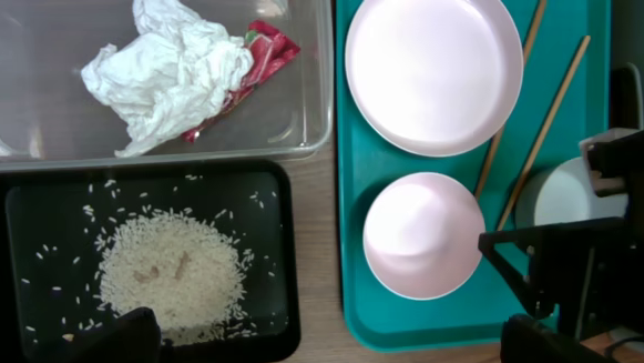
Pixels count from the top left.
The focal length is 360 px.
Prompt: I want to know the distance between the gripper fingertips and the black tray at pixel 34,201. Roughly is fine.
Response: around 36 cm

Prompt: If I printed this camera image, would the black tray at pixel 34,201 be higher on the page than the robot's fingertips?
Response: yes

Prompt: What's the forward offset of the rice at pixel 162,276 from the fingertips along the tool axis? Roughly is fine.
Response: around 21 cm

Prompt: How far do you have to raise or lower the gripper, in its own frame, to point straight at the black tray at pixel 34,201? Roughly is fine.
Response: down 7 cm

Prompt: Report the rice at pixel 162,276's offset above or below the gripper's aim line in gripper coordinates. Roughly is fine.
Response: down 15 cm

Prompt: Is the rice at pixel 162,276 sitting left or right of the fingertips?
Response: left

